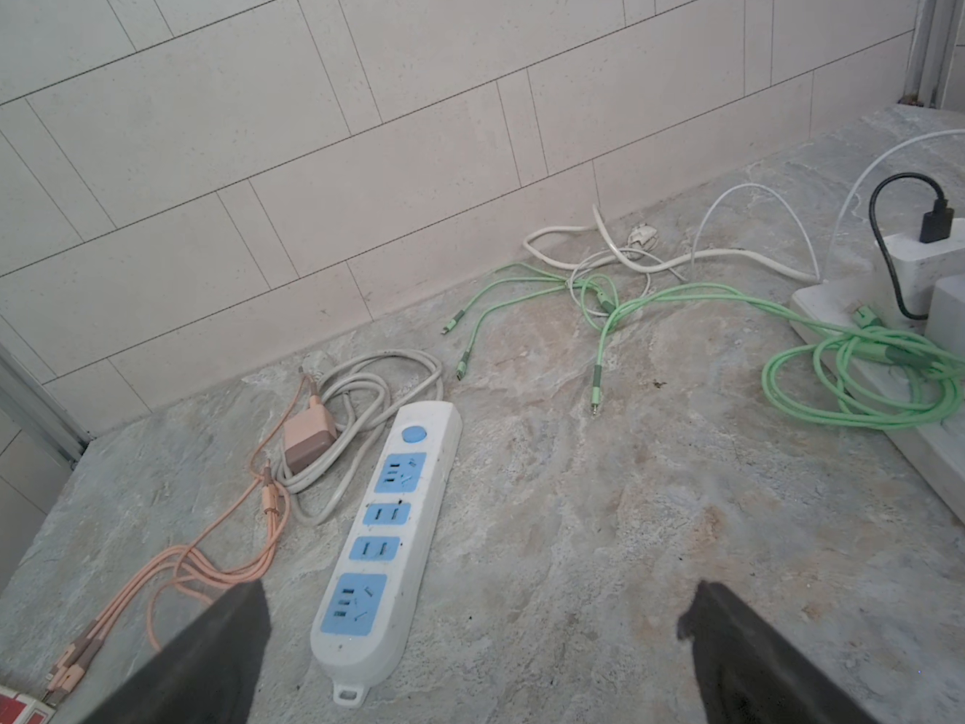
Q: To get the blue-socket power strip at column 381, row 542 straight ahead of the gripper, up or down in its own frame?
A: down
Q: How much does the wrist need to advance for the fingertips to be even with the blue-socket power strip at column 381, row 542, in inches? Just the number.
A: 6.2
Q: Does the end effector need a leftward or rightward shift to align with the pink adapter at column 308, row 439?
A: left
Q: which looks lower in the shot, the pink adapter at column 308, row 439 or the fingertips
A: the fingertips
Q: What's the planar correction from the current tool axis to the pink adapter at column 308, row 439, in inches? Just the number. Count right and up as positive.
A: (-5.7, -7.3)
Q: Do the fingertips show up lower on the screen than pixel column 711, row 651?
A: no
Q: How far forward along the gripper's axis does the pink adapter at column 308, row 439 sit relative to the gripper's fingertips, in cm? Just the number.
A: 26.7
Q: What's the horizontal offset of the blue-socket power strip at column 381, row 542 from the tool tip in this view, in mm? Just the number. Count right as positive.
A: -62
